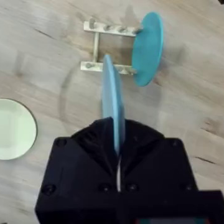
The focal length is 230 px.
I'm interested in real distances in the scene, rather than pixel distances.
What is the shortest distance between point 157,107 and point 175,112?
0.037m

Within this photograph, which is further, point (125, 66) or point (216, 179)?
point (216, 179)

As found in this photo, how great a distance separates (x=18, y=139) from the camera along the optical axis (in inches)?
16.75

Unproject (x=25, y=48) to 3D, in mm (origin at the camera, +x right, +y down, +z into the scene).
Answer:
(-152, -112, 401)

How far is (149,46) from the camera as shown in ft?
1.124

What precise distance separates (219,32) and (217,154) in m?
0.250

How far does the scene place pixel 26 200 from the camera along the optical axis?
0.456m

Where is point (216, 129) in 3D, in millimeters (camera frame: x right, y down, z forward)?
(216, 37, 469)

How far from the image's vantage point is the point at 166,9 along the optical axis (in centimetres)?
41.1

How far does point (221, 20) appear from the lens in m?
0.425

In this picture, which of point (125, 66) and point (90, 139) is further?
point (125, 66)

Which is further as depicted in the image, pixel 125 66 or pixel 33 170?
pixel 33 170

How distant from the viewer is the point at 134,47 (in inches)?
16.04

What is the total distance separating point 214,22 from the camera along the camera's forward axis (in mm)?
425

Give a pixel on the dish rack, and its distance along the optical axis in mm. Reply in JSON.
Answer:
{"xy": [108, 45], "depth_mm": 413}

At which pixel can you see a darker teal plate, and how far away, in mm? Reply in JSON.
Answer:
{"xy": [149, 47], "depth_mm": 345}

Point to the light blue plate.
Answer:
(113, 112)

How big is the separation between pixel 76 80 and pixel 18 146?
0.164m

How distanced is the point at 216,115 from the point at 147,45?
0.732ft

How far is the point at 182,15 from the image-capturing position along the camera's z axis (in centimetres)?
41.6
